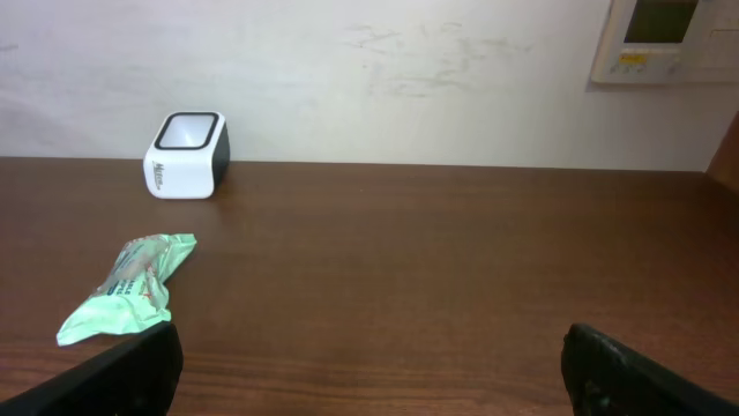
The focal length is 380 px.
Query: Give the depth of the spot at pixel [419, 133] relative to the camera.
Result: 61.4 cm
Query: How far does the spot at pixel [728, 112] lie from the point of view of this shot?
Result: 58.4 cm
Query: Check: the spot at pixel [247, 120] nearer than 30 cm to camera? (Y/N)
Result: N
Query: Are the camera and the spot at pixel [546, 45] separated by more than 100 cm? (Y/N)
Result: N
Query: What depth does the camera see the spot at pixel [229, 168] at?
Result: 61.1 cm
